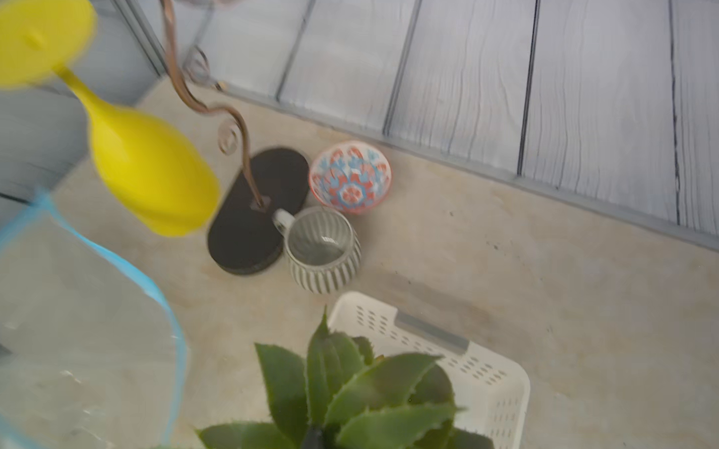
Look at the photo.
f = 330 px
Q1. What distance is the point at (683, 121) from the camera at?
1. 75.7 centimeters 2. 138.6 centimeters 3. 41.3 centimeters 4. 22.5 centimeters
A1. 3

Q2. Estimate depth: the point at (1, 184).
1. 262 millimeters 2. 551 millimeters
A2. 2

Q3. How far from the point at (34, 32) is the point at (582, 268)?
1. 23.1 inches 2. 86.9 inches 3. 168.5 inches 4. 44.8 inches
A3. 1

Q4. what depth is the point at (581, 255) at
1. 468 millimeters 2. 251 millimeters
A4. 1

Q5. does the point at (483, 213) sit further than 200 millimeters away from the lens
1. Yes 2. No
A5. 1

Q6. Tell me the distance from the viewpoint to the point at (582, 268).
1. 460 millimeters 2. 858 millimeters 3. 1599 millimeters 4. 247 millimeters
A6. 1

